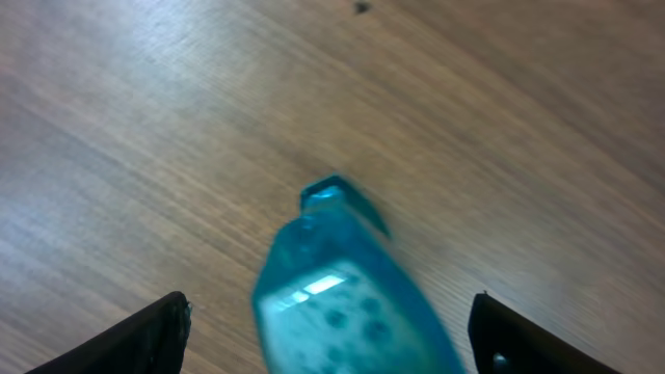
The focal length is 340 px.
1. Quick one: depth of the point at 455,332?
About 20.6 cm.
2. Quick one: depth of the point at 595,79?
About 18.9 cm.
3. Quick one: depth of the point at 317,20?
About 18.5 cm.
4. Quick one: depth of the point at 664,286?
About 20.3 cm.
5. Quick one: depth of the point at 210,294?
About 20.3 cm.
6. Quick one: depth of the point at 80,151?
About 19.3 cm.
